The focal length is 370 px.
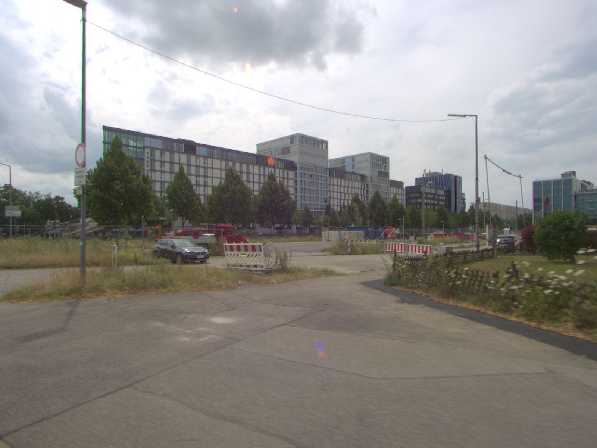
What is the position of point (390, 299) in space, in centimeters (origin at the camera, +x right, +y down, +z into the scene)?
(206, 163, 826)

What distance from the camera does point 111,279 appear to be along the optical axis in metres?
9.19

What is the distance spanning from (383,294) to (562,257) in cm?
1095

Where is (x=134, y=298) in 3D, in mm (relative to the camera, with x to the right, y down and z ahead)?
(-3610, 1581, 7975)

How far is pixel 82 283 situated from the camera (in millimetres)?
8794

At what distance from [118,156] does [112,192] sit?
227 inches

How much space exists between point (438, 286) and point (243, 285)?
5.21 m

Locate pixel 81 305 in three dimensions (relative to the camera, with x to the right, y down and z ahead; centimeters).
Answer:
(-438, 157, 726)

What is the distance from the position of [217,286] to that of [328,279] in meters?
4.17

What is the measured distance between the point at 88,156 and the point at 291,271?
295 inches

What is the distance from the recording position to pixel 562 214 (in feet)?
48.7

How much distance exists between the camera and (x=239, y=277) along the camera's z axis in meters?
11.4

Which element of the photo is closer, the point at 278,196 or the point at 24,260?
the point at 24,260

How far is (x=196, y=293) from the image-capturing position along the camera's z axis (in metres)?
8.82

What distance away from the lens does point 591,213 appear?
14170mm

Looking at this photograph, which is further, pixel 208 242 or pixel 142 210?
pixel 142 210

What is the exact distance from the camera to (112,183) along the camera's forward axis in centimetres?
4795

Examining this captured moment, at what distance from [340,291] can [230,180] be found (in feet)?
193

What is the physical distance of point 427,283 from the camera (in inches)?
362

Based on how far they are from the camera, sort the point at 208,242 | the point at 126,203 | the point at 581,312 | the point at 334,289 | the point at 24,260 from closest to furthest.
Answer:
the point at 581,312
the point at 334,289
the point at 24,260
the point at 208,242
the point at 126,203

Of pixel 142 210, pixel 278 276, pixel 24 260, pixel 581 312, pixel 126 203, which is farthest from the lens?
pixel 142 210

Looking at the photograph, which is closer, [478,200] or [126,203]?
[478,200]

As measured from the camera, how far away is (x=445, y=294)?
27.1 feet
